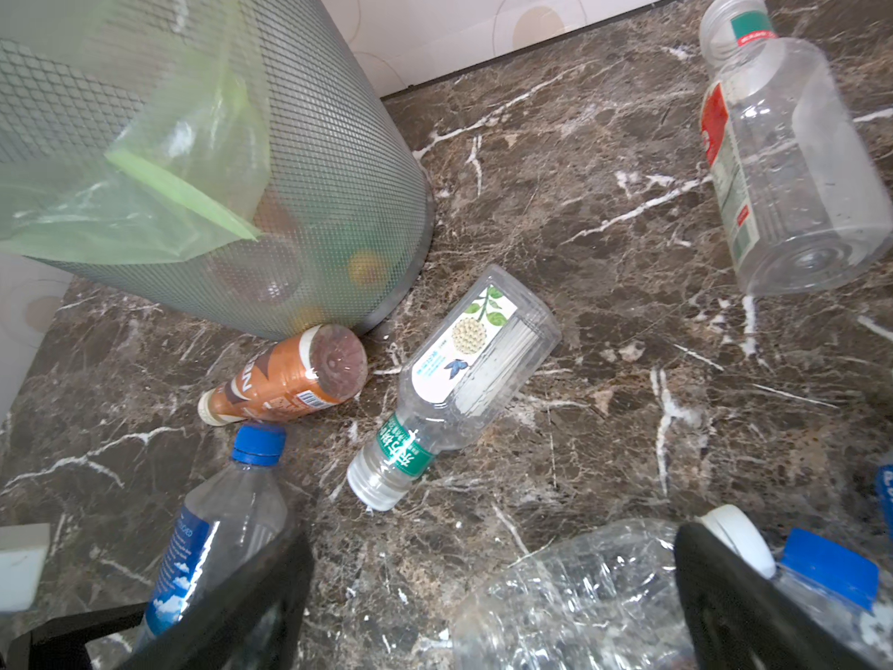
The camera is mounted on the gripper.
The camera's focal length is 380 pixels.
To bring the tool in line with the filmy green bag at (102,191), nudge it left.
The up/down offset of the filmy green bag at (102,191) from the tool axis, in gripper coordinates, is 6.6 cm up.
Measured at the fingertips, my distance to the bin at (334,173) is 22.5 cm.
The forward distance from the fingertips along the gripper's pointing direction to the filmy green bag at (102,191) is 10.8 cm.
